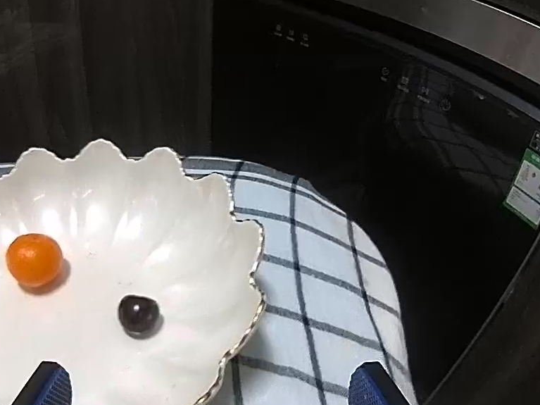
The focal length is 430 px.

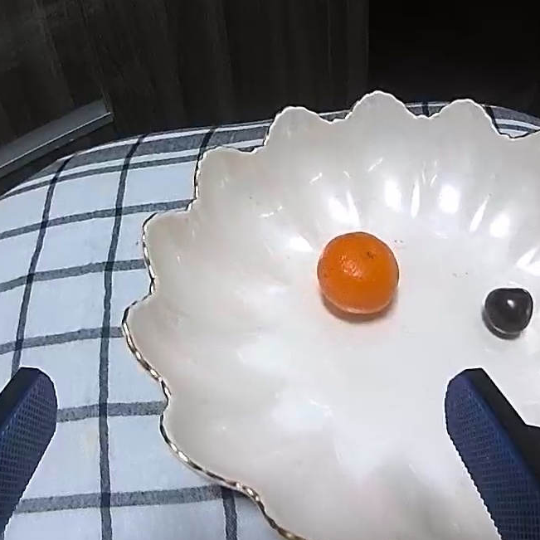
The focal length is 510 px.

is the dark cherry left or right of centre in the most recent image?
right
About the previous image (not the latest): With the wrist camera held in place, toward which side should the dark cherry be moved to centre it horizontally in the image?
right
